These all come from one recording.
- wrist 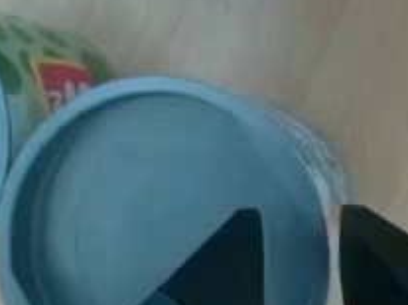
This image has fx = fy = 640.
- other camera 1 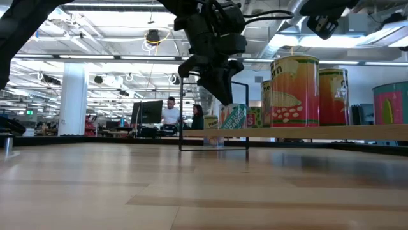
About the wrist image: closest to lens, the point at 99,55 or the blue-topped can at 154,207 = The blue-topped can at 154,207
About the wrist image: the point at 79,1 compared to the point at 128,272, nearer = The point at 128,272
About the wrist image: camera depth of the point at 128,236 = 12.3 centimeters
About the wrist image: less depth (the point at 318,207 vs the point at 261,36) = The point at 318,207
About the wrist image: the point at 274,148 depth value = 11.0 centimeters
